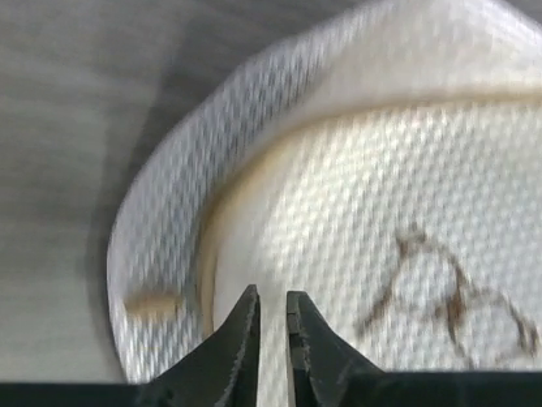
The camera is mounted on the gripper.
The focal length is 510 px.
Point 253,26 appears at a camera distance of 19.7 centimetres.
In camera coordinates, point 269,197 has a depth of 16.6 centimetres.
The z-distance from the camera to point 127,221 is 17.0 centimetres.
